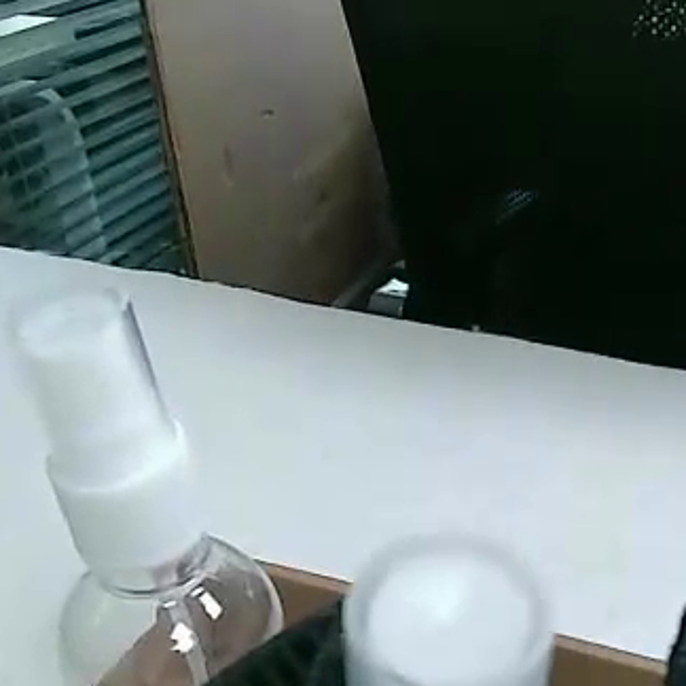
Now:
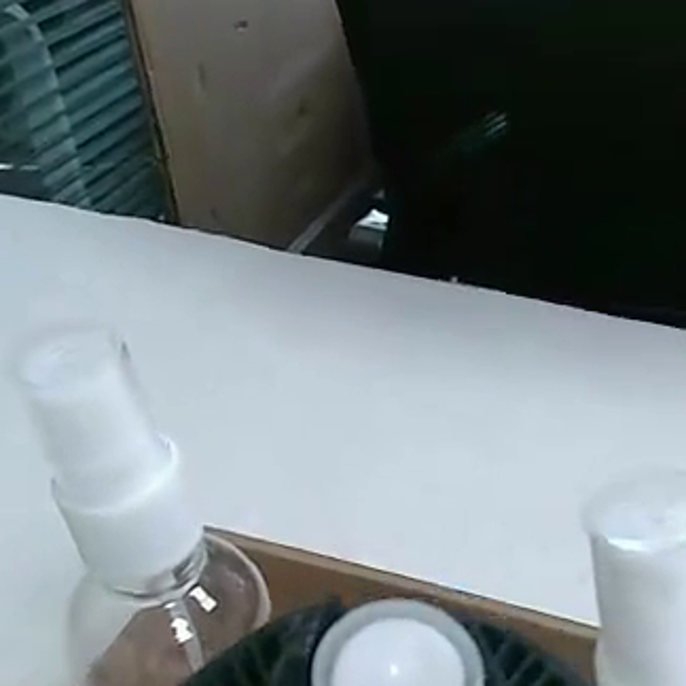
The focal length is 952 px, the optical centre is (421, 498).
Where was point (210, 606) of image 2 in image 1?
[215, 612]
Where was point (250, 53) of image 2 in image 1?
[275, 140]
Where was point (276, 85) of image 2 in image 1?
[299, 171]
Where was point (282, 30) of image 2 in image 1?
[306, 119]
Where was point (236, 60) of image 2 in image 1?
[260, 146]
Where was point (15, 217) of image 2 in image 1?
[37, 270]
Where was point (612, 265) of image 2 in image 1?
[636, 320]
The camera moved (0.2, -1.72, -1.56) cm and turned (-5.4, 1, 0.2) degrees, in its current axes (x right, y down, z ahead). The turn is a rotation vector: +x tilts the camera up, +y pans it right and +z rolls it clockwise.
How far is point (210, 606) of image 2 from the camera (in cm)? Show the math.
In image 1: (215, 612)
Lens distortion: small
With the camera's turn undone = (215, 612) rotated by (5.4, -1, -0.2) degrees = (199, 523)
Shift in y = 523 − 606 = -83 px
Pixels from centre = 523 − 498 = 25 px
Depth = (focal length × move down − pixels from centre × move ahead) ÷ shift = (952 × (-1.72) − 25 × (-1.56)) ÷ (-83) = (-1637.44 − (-39)) ÷ (-83) = -1598.44 ÷ (-83) = 19.3 cm
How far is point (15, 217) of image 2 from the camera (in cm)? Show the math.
In image 1: (37, 270)
Lens distortion: small
With the camera's turn undone = (37, 270) rotated by (5.4, -1, -0.2) degrees = (6, 172)
Shift in y = 172 − 217 = -45 px
Pixels from centre = 172 − 498 = -326 px
Depth = (focal length × move down − pixels from centre × move ahead) ÷ shift = (952 × (-1.72) − (-326) × (-1.56)) ÷ (-45) = (-1637.44 − 508.56) ÷ (-45) = -2146 ÷ (-45) = 47.7 cm
